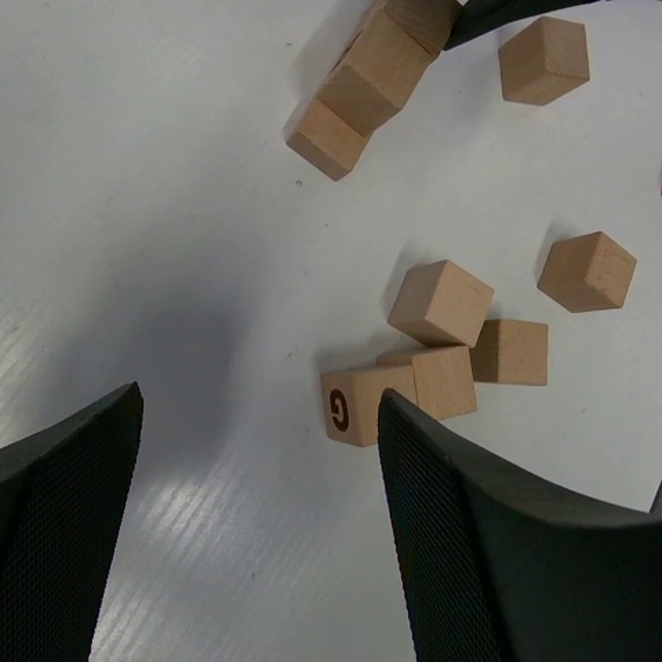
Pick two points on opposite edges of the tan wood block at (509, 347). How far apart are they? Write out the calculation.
Real size: about 2.8 cm
Opposite edges: (508, 382), (510, 320)
Apparent size = sqrt((510 - 508)^2 + (382 - 320)^2) = 62 px
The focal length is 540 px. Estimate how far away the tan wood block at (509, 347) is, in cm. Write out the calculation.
Depth = focal length * real size / apparent size = 540 * 2.8 / 62 = 24.4 cm
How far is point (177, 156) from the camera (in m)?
0.22
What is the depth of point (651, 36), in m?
0.34
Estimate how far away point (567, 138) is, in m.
0.31
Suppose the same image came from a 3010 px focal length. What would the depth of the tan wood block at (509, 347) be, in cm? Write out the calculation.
Depth = focal length * real size / apparent size = 3010 * 2.8 / 62 = 135.9 cm
